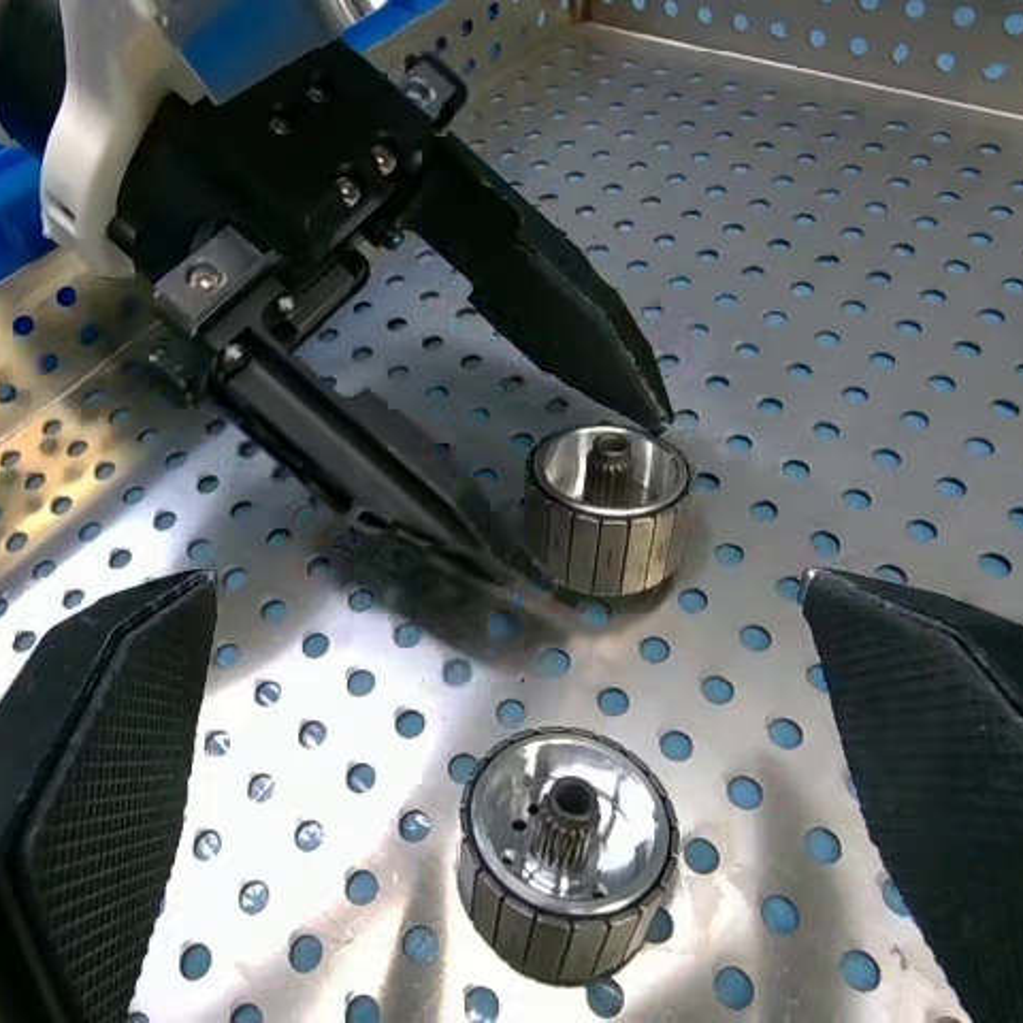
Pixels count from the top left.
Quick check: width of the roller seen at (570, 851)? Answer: 3.4 cm
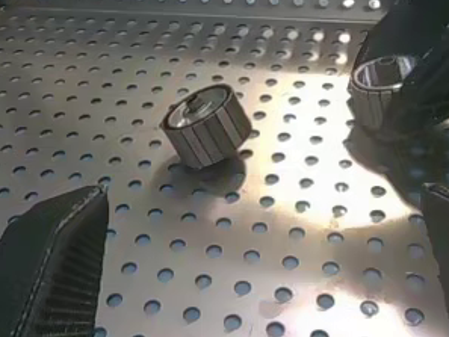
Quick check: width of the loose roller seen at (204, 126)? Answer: 3.5 cm
